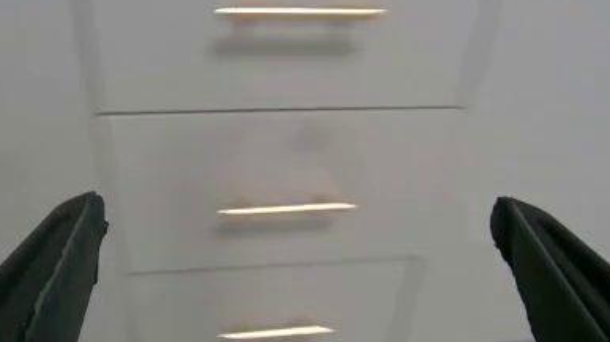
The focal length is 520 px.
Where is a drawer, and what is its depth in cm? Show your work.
Position in the image: (188, 59)
Opposite edges: (96, 26), (472, 26)
Size in pixels = 472 − 96 = 376 px
Real size ≈ 39.2 cm
Depth = focal length × real size / size in pixels = 520 × 39.2 / 376 = 54.2 cm
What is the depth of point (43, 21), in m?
0.484
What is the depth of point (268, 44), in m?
0.534
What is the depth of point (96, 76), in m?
0.524
